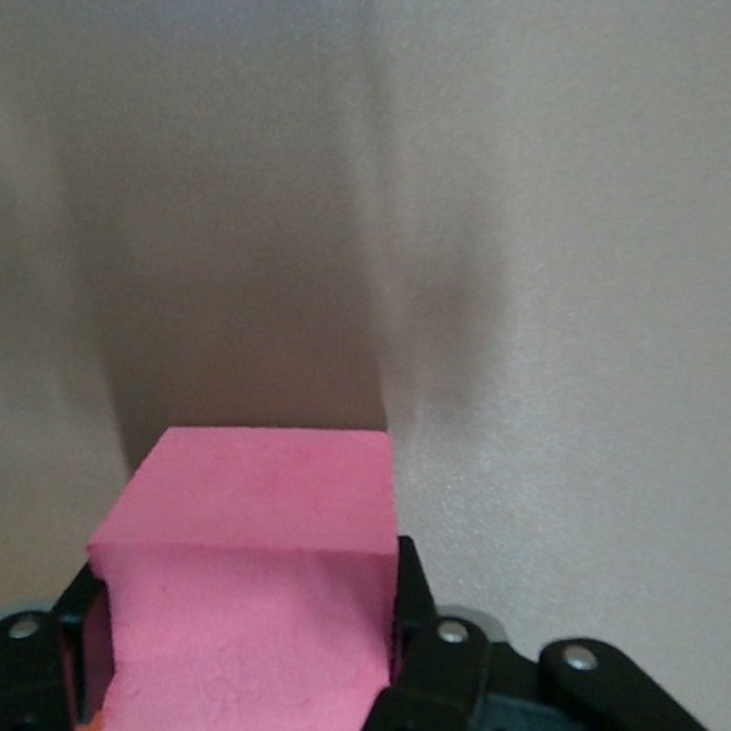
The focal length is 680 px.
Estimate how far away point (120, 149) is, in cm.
16.8
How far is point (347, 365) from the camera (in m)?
0.18
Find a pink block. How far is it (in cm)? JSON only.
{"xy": [244, 553], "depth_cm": 12.6}
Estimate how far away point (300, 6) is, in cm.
15.6
